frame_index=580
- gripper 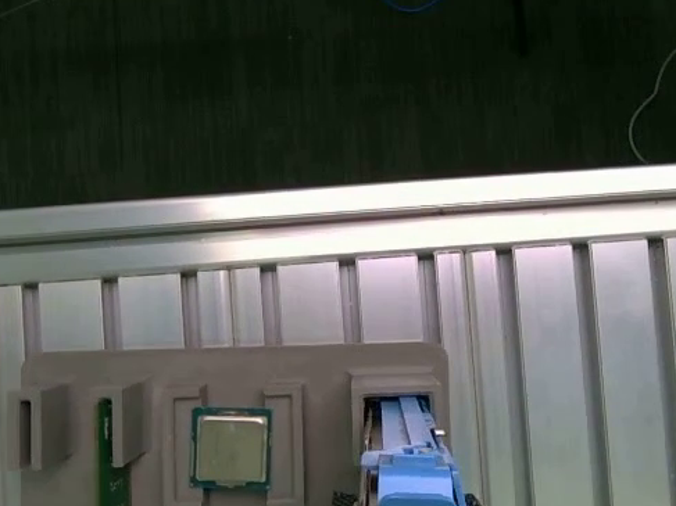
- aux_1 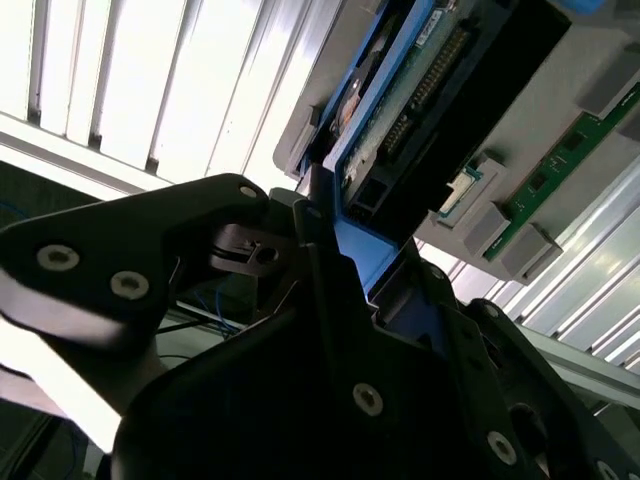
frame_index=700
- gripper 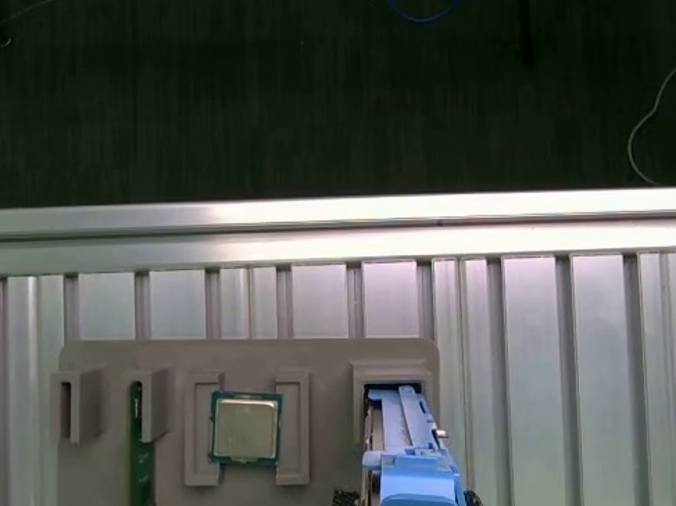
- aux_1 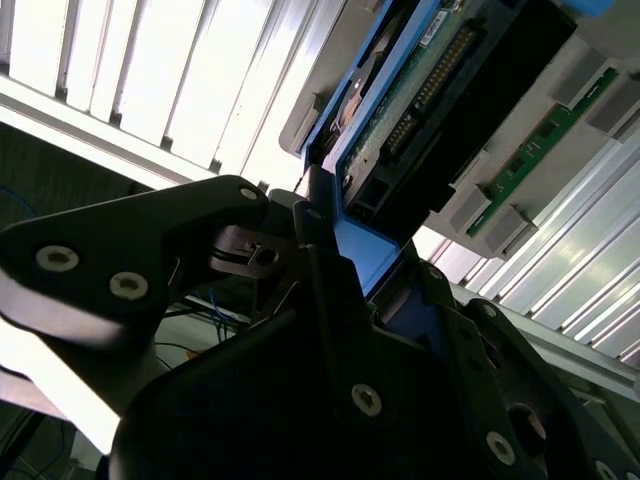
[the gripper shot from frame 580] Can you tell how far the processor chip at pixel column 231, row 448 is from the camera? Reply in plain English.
Looks like 9.9 in.
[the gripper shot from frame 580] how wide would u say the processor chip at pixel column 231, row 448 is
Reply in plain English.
That'd be about 1.4 in.
